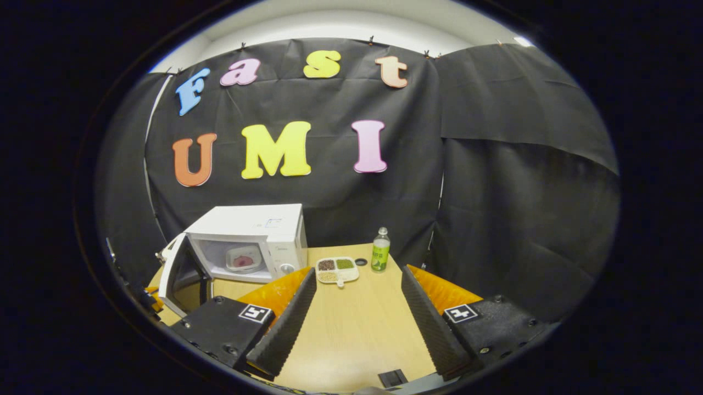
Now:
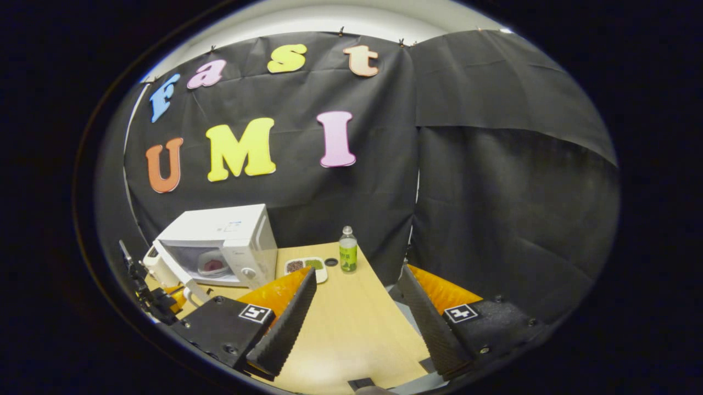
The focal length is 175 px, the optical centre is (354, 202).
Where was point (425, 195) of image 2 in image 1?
[448, 202]
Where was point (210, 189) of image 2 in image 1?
[241, 186]
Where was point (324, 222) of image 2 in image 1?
[352, 224]
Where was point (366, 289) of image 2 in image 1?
[394, 288]
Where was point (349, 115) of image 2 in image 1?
[382, 125]
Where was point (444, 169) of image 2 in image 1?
[466, 178]
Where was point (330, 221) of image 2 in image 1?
[358, 223]
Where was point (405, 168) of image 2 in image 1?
[430, 176]
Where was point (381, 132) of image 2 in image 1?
[410, 142]
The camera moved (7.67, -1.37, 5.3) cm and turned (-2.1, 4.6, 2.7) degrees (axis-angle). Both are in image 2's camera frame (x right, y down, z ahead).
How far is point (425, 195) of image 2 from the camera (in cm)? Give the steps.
Same point in image 1: (448, 202)
Lens distortion: too large to triangulate
Estimated depth ≈ 86.7 cm
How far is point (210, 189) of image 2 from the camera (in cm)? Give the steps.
Same point in image 1: (241, 186)
Lens distortion: too large to triangulate
Estimated depth ≈ 62.4 cm
